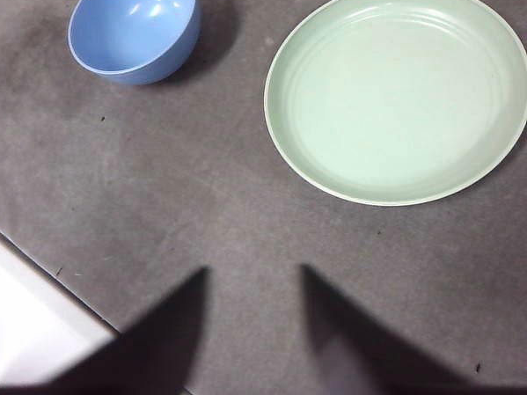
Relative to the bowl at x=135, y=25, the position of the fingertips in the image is lower.
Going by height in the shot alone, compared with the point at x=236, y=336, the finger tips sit higher.
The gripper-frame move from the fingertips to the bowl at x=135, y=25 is 127 millimeters left, 75 millimeters up and 361 millimeters forward.
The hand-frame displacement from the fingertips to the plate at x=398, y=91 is 122 millimeters right, 23 millimeters up and 235 millimeters forward.
